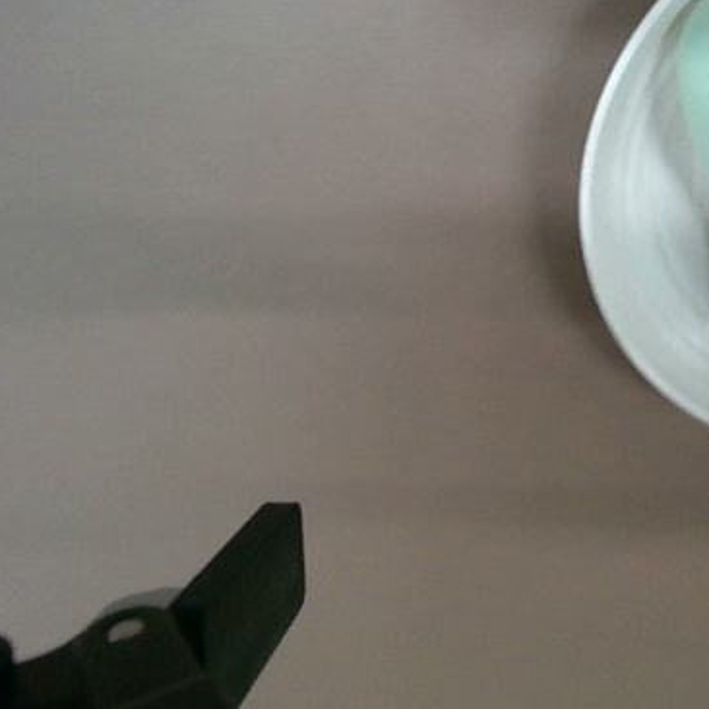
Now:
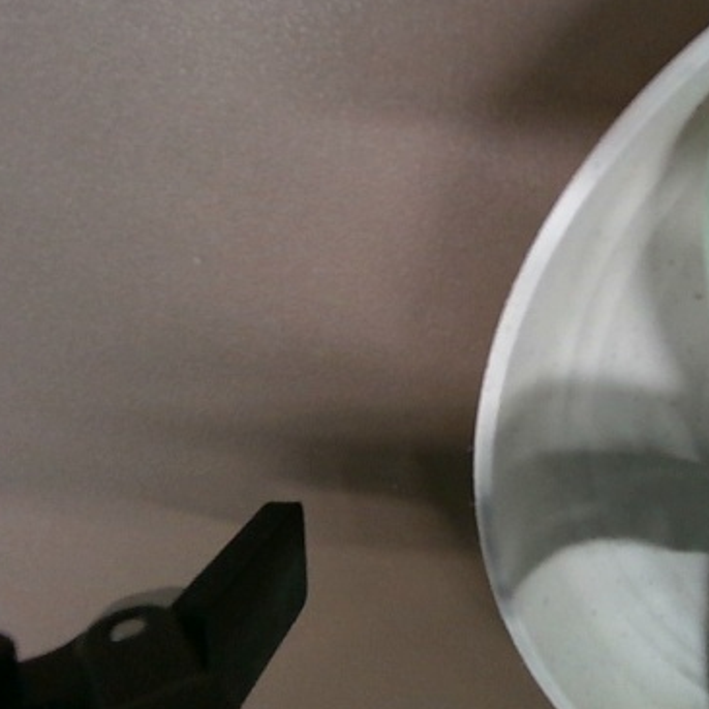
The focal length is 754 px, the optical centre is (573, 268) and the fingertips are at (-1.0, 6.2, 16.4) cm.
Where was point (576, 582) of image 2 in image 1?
[641, 304]
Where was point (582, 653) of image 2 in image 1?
[651, 345]
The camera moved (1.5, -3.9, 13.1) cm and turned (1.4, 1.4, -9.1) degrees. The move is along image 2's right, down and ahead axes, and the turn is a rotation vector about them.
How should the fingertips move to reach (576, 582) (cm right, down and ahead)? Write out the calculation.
Match in image 1: (641, 304)
Lens distortion: small
Corrected for the turn = (641, 304) rotated by (-1.4, -1.4, 9.1) degrees = (615, 331)
Parallax in y = 331 - 582 = -251 px
Pixels from centre = 331 - 268 = 63 px
Depth = (focal length · move down - pixels from centre · move ahead) / parallax = (754 · (-3.9) - 63 · 13.1) / (-251) = (-2940.6 - 825.3) / (-251) = -3765.9 / (-251) = 15.0 cm
Right of the camera = (x - centre x) · depth / focal length = (576 - 573) · 15.0 / 754 = 0.1 cm
Down from the camera = (y - centre y) · depth / focal length = (582 - 268) · 15.0 / 754 = 6.2 cm
From the fingertips = (right, down, depth) - fingertips = (0.1, 6.2, 15.0) - (-1.0, 6.2, 16.4) = (1.1, 0.0, -1.4) cm
Between the fingers? yes
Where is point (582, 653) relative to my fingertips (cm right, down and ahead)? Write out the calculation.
Match in image 1: (651, 345)
Lens distortion: small
Corrected for the turn = (651, 345) rotated by (-1.4, -1.4, 9.1) degrees = (618, 373)
Parallax in y = 373 - 653 = -280 px
Pixels from centre = 373 - 268 = 105 px
Depth = (focal length · move down - pixels from centre · move ahead) / parallax = (754 · (-3.9) - 105 · 13.1) / (-280) = (-2940.6 - 1375.5) / (-280) = -4316.1 / (-280) = 15.4 cm
Right of the camera = (x - centre x) · depth / focal length = (582 - 573) · 15.4 / 754 = 0.2 cm
Down from the camera = (y - centre y) · depth / focal length = (653 - 268) · 15.4 / 754 = 7.9 cm
From the fingertips = (right, down, depth) - fingertips = (0.2, 7.9, 15.4) - (-1.0, 6.2, 16.4) = (1.2, 1.7, -1.0) cm
Between the fingers? maybe
